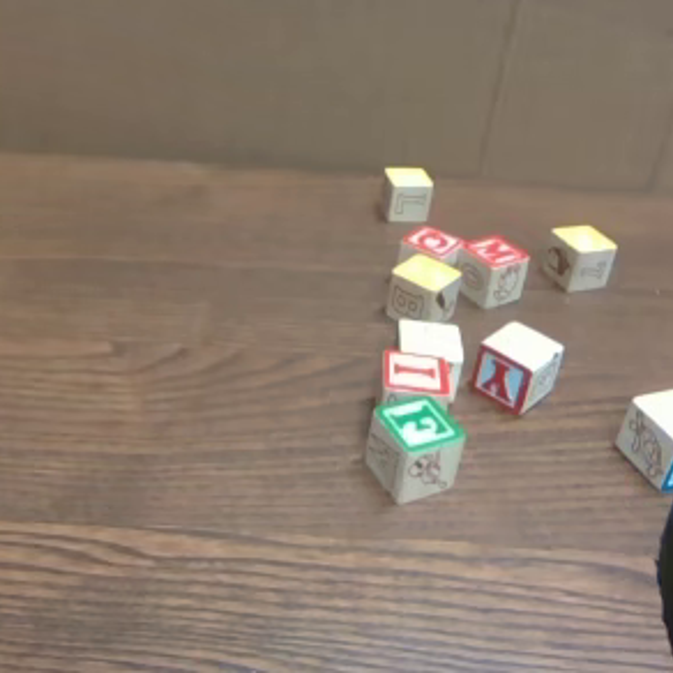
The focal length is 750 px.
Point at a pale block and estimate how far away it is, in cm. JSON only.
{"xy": [519, 358], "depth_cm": 36.2}
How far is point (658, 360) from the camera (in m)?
0.417
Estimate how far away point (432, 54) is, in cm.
58.1
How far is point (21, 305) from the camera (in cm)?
43.2
